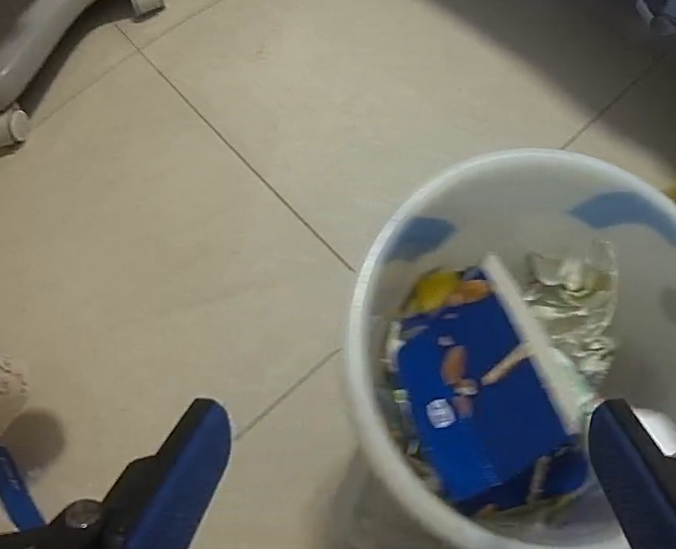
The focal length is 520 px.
- which farther the spot at (202,450) or the spot at (2,393): the spot at (2,393)
- the spot at (516,213) or the spot at (418,483) farther away: the spot at (516,213)
- the spot at (301,327) z-depth: 52.7 cm
- camera depth of the spot at (334,117): 63.4 cm
- the spot at (627,420) z-depth: 9.2 cm
- the spot at (301,327)–the spot at (418,483) distance: 36.1 cm
